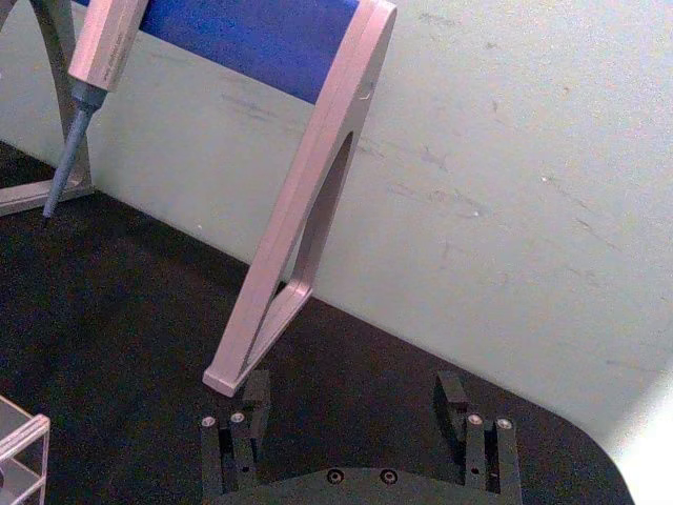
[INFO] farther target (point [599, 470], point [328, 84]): point [599, 470]
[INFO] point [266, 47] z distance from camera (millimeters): 263
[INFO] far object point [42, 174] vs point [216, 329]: point [42, 174]
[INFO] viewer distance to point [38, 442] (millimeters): 166
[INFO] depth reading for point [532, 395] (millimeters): 428
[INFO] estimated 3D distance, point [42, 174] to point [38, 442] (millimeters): 412
